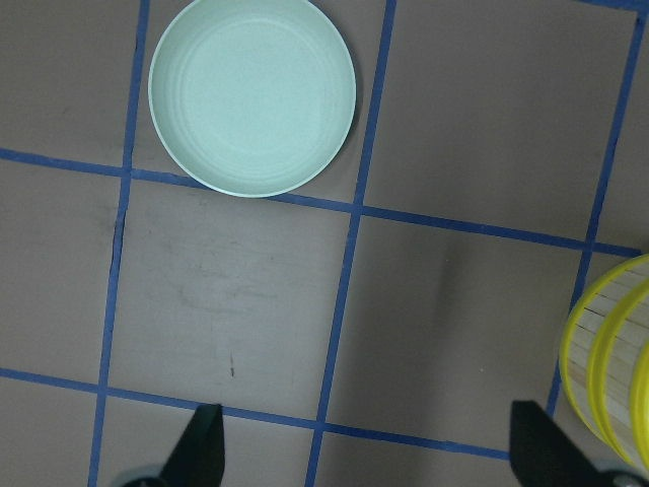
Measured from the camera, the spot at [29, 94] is 0.482 m away.
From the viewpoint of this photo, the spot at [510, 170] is 0.479 m away.
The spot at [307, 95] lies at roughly 0.472 m from the camera.
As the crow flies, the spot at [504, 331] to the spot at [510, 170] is 0.168 m.
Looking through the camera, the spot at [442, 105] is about 0.473 m away.
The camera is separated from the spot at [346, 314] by 0.500 m.
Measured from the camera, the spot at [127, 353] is 0.511 m away.
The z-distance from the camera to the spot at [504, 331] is 0.498 m.
